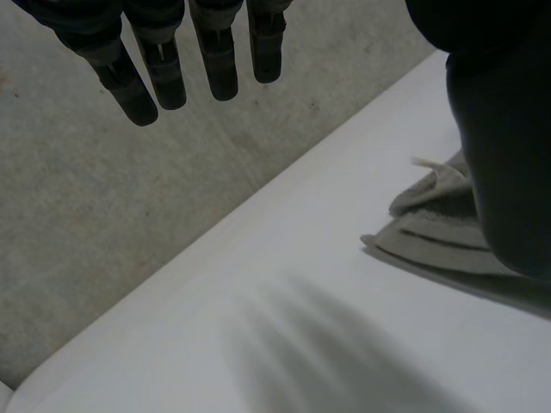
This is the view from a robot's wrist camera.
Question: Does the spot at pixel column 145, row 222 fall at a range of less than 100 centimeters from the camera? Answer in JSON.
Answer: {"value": true}

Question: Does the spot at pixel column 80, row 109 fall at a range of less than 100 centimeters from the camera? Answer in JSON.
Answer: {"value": true}

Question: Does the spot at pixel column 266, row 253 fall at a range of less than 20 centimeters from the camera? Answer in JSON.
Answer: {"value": false}

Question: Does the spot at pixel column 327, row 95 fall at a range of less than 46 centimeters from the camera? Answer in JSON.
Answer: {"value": false}

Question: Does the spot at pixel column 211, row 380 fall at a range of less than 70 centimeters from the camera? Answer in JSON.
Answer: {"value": true}

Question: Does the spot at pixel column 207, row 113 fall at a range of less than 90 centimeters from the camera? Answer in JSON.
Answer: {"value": true}

